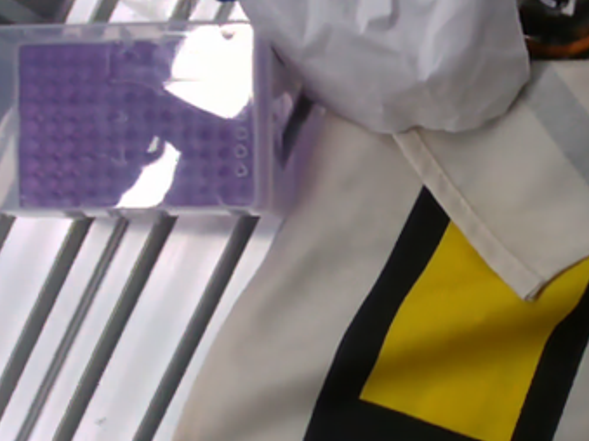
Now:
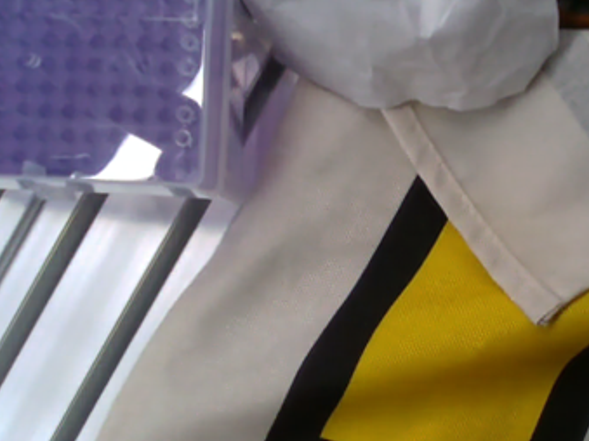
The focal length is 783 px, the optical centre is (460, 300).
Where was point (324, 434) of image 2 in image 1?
[362, 396]
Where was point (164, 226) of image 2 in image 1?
[224, 237]
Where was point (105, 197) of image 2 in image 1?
[176, 218]
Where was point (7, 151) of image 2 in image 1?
[102, 187]
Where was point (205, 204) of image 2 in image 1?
[256, 219]
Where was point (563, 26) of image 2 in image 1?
[535, 59]
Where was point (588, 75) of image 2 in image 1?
[556, 98]
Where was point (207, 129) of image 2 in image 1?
[258, 161]
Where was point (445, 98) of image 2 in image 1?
[442, 123]
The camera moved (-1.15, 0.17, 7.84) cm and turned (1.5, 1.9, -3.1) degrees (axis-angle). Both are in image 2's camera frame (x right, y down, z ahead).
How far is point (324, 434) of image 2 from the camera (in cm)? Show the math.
In image 1: (362, 396)
Lens distortion: small
With the camera's turn undone = (362, 396) rotated by (-1.5, -1.9, 3.1) degrees = (329, 411)
Disparity in y = 411 - 434 = -23 px
Pixels from centre = 411 - 300 = 111 px
Depth = (focal length × move down - pixels from centre × move ahead) / disparity = (783 × 0.17 - 111 × 7.84) / (-23) = (133.11 - 870.24) / (-23) = -737.13 / (-23) = 32.0 cm
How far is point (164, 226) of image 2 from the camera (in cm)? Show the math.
In image 1: (224, 237)
Lens distortion: small
With the camera's turn undone = (224, 237) rotated by (-1.5, -1.9, 3.1) degrees = (199, 244)
Disparity in x = 199 - 164 = 35 px
Pixels from centre = 199 - 460 = -261 px
Depth = (focal length × move right - pixels from centre × move ahead) / disparity = (783 × (-1.15) - (-261) × 7.84) / 35 = (-900.45 - (-2046.24)) / 35 = 1145.79 / 35 = 32.7 cm
